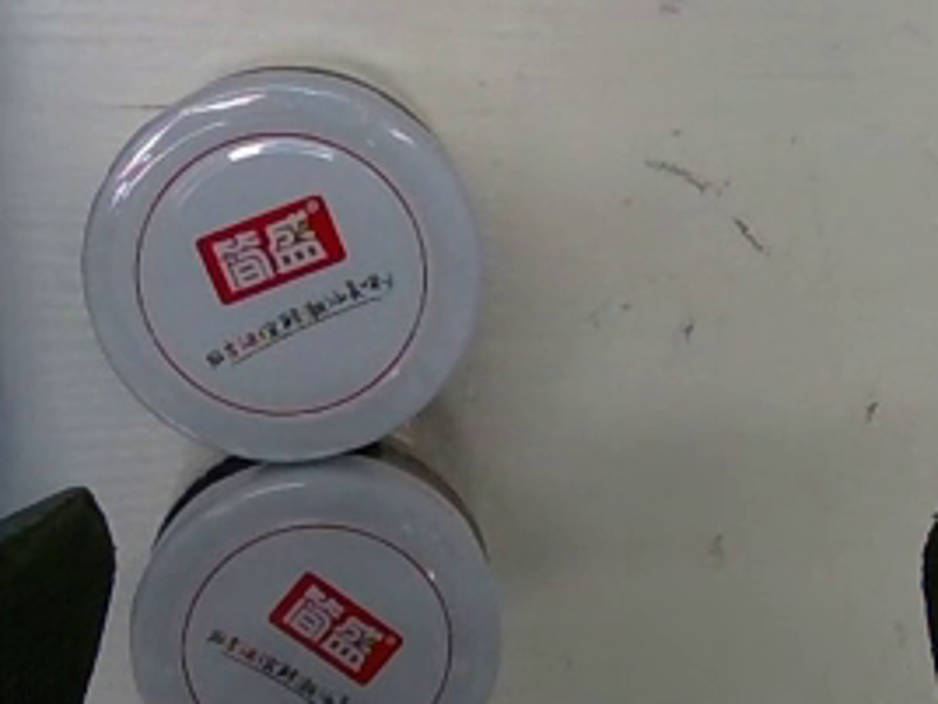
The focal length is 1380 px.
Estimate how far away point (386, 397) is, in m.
0.219
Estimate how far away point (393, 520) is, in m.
0.225
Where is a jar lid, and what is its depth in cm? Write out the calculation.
Position in the image: (285, 278)
Endpoints: (121, 377), (447, 160)
Span in pixels = √((447 − 121)² + (377 − 160)²) = 392 px
Real span ≈ 6.1 cm
Distance from the camera = focal length × real span / span in pixels = 1380 × 6.1 / 392 = 21.5 cm
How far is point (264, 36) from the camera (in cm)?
29.2
